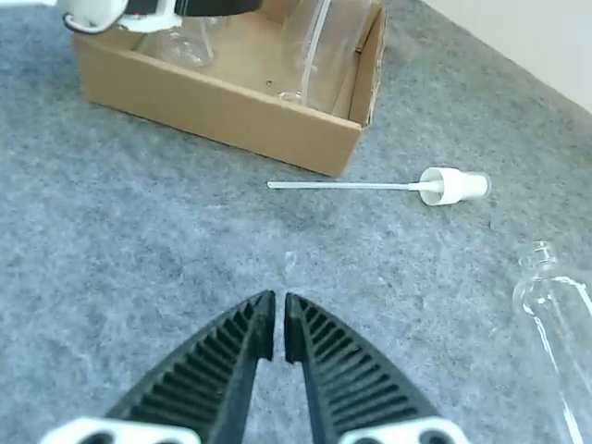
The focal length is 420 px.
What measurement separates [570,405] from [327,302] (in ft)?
0.421

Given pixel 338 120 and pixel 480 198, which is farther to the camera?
pixel 480 198

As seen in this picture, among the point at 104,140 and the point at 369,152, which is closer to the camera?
the point at 104,140

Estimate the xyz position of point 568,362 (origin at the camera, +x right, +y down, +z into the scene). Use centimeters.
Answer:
(13.6, 7.2, 21.6)

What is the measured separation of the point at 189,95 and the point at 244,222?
72 mm

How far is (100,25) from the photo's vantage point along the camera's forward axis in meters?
0.184

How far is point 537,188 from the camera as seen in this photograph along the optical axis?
0.966 feet

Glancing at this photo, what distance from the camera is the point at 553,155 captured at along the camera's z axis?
0.322 m

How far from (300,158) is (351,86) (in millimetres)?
95

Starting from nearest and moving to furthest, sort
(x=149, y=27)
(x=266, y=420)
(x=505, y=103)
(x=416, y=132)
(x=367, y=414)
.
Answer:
(x=367, y=414), (x=266, y=420), (x=149, y=27), (x=416, y=132), (x=505, y=103)

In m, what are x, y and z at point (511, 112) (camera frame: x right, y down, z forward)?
(0.168, -0.090, 0.343)

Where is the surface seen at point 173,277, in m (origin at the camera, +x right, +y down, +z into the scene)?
(-0.060, 0.025, 0.188)

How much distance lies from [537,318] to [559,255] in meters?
0.055

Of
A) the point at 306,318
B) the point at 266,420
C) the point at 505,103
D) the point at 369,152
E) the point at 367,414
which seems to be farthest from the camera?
the point at 505,103

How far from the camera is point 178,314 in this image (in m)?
0.179

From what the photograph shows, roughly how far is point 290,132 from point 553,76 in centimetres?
29.3

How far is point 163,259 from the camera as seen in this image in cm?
19.2

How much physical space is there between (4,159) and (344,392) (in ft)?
0.664

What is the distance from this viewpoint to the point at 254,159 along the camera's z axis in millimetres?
242

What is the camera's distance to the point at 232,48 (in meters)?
0.295

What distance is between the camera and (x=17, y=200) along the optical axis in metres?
0.190

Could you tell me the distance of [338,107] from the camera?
0.936 ft

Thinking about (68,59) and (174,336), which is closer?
(174,336)
